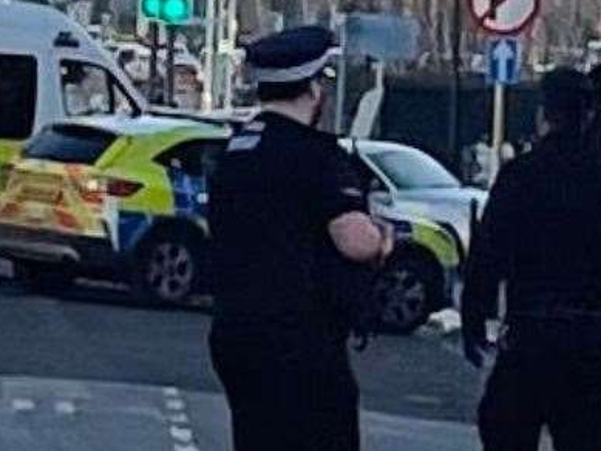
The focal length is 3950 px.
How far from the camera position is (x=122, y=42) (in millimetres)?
77314

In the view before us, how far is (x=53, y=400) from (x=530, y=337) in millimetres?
10357

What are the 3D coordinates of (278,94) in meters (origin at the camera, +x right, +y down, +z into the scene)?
(-0.06, -0.38, 11.45)

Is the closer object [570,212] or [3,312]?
[570,212]

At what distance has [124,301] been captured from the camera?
33867 millimetres

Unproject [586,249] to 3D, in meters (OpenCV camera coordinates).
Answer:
(0.90, 0.08, 12.50)

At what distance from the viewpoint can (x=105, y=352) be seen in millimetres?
27284

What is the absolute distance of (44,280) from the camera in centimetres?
3421

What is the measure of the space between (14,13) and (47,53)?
1.57 ft

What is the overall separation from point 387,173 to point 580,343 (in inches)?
895

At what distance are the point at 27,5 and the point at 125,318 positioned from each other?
4654mm

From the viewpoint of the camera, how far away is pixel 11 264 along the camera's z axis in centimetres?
3672

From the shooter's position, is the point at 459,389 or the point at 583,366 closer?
the point at 583,366

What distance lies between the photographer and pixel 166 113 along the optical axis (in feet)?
112

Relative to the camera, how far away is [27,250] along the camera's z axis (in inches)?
1287

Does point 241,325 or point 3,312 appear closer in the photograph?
point 241,325

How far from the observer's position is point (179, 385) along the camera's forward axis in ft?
80.5

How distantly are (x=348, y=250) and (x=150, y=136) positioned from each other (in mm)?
21262

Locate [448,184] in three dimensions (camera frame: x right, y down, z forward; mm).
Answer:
(1321, -364, 35375)

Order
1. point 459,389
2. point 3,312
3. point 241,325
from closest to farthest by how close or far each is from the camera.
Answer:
point 241,325 → point 459,389 → point 3,312

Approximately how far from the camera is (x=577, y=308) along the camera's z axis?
12.5 m

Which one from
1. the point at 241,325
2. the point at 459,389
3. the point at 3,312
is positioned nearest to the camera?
the point at 241,325

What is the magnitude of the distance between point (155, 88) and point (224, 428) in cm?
3427
